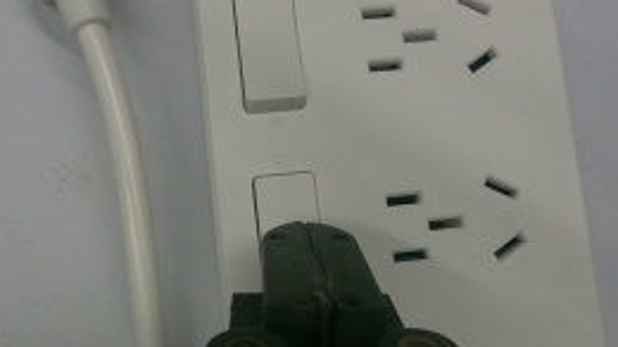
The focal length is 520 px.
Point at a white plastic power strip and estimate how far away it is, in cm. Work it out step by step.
Position in the image: (386, 98)
Opposite edges: (214, 208), (576, 173)
Span in pixels = sqrt((576 - 214)^2 + (208 - 173)^2) = 364 px
Actual span: about 8.3 cm
Depth = focal length * actual span / span in pixels = 520 * 8.3 / 364 = 11.9 cm
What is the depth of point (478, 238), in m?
0.115
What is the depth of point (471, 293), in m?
0.114
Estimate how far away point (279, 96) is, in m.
0.115
